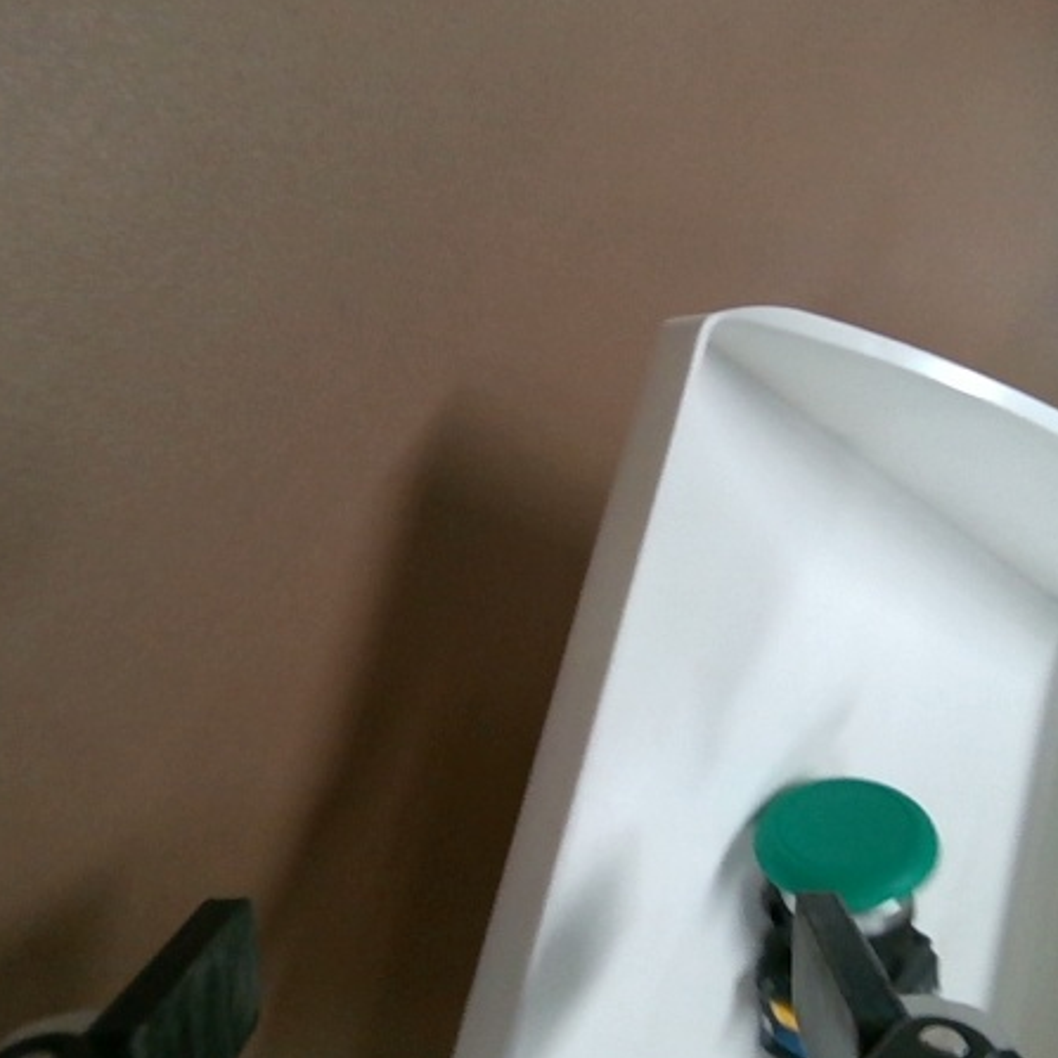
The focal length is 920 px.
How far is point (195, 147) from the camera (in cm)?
17.4
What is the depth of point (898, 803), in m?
0.211
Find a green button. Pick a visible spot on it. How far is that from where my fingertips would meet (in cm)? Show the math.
Where the fingertips would meet: pixel (529, 915), depth ≈ 16.4 cm
Green button: pixel (855, 841), depth ≈ 20.6 cm
Forward = object depth − fingertip depth = 20.6 − 16.4 = 4.2 cm
Right of the fingertips ≈ 7.1 cm
Down from the fingertips ≈ -0.1 cm
Distance = √(forward² + right² + down²) = √(4.2² + 7.1² + (-0.1)²) = 8.2 cm
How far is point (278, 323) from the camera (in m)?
0.191
